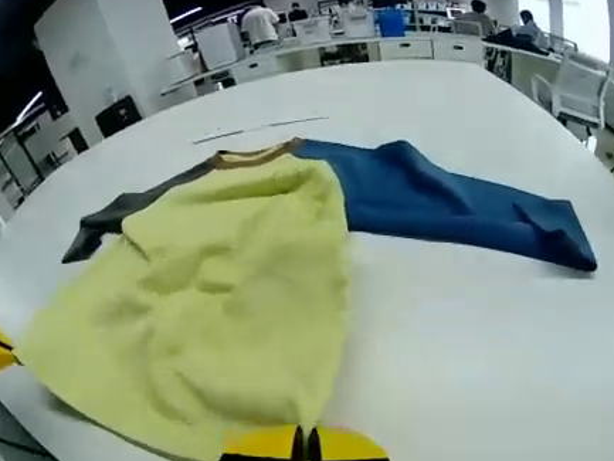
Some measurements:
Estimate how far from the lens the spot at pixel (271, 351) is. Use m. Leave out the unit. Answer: 0.15
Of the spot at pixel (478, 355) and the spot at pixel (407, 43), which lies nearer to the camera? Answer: spot at pixel (478, 355)
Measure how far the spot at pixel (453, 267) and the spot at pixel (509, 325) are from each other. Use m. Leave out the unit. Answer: 0.06
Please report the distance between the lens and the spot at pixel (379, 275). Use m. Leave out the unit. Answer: 0.21
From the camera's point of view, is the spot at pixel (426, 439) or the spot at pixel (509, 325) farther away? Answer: spot at pixel (509, 325)
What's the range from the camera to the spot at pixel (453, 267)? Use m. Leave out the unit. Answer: 0.20
